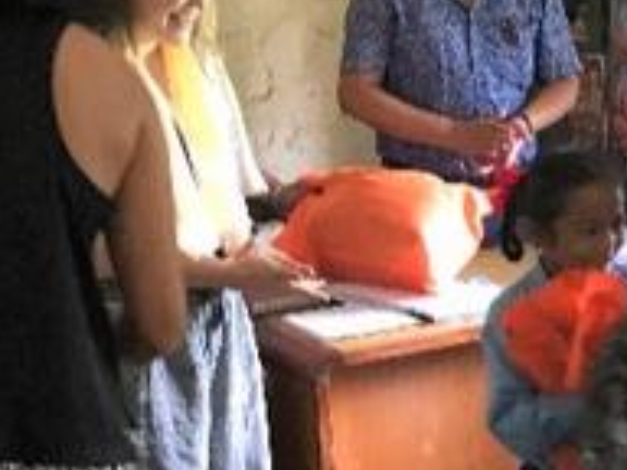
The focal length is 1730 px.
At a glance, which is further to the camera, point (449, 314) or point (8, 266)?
point (449, 314)

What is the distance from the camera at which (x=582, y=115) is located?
3892 millimetres

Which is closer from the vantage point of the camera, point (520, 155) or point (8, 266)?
point (8, 266)

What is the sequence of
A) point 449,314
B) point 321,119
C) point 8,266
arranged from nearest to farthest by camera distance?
point 8,266
point 449,314
point 321,119

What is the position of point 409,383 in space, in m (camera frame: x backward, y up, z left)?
(-3.06, -0.26, -0.17)

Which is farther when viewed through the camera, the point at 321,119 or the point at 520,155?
the point at 321,119

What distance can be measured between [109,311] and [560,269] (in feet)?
2.46

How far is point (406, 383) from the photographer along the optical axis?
10.0 ft

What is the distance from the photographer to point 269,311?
3053 millimetres

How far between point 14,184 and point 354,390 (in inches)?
53.1

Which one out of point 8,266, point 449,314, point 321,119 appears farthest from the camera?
point 321,119

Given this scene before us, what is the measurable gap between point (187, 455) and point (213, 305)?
0.75 ft

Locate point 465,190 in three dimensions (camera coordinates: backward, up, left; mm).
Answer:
(-3139, 80, -276)

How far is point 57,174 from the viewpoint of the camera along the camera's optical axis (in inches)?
69.2

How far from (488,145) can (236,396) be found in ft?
2.77

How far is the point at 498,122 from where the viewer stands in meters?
3.35

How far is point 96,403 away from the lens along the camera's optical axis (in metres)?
1.82

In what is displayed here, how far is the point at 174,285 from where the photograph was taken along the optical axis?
1.92 metres

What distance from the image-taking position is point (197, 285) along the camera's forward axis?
8.30 feet

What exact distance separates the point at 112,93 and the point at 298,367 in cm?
121

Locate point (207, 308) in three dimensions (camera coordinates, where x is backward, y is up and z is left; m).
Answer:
(-2.63, -0.11, 0.16)

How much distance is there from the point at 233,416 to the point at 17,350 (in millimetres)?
972

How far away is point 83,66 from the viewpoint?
1.78 m
